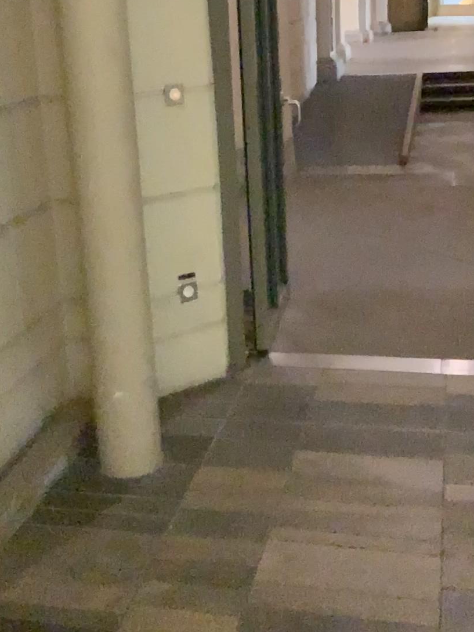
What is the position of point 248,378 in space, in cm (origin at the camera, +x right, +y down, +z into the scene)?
(5, 26, 394)

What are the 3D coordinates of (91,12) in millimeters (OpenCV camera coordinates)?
(-434, -906, 2708)

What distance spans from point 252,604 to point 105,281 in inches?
42.9

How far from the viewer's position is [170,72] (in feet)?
11.2

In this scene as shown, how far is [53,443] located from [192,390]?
63 centimetres

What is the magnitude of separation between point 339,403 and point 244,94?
131 centimetres

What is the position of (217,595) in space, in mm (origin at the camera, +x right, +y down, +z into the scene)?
(-50, 740, 2568)

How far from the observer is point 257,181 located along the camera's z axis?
393cm

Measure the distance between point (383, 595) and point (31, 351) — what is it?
1.62m

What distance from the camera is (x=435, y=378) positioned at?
3789 mm

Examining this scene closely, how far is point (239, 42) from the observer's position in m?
3.72

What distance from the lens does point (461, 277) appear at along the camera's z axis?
4890 mm

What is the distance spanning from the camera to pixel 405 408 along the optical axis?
3560 millimetres

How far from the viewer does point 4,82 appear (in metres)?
3.13

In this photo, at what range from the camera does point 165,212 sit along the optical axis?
3522mm

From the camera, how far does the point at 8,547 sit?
9.19 feet
